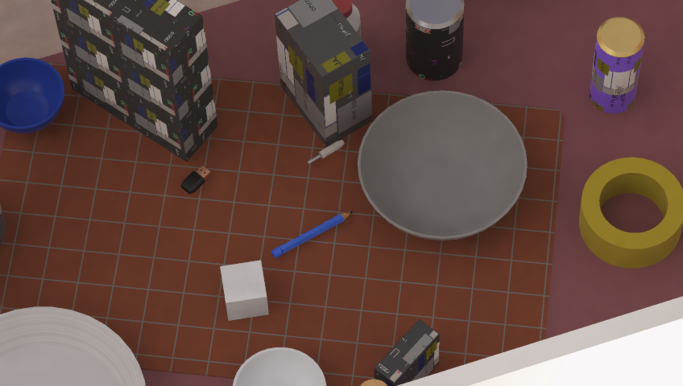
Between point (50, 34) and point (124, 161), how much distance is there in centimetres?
58.1

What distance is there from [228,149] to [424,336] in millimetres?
362

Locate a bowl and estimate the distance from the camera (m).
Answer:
(442, 165), 2.822 m

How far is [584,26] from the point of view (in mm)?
2912

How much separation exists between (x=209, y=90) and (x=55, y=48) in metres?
0.680

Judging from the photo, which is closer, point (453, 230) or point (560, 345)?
point (560, 345)

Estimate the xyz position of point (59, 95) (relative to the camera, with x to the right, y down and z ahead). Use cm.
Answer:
(-32.6, -11.3, 285.8)

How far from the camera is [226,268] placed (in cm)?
271.9

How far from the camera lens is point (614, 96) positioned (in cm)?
281.4

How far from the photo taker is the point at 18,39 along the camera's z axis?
11.010ft

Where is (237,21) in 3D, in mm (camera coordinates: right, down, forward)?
(-124, -204, 2927)

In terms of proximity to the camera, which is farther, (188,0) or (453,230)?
(188,0)

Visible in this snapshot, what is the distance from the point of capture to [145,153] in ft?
9.329

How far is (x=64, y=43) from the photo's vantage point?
279.0 cm

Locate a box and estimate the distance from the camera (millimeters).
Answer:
(142, 66), 2699 millimeters

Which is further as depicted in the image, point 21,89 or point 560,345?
point 21,89

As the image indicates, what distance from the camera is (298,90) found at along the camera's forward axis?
9.249ft

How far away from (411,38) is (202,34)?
272 mm

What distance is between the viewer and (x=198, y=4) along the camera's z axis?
3425 millimetres
